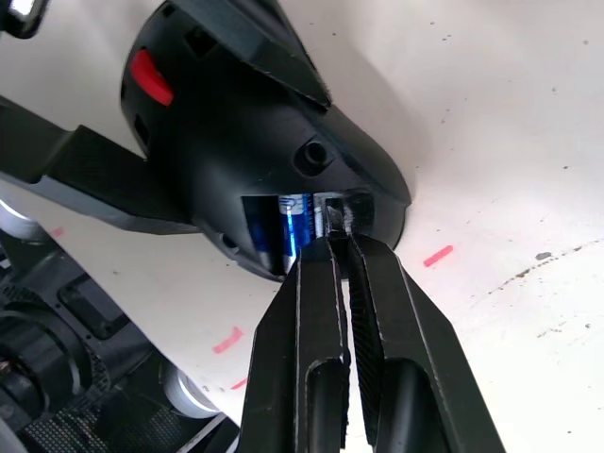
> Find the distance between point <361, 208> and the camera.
10.5 cm.
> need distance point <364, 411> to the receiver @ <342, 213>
5.6 cm.
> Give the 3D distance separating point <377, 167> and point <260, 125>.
3.4 cm.
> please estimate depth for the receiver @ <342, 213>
10.8 cm.
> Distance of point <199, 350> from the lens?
18.5 cm.
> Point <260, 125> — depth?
9.6 cm.
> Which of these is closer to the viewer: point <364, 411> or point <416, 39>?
Point <364, 411>.
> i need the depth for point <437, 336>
6.3 cm.
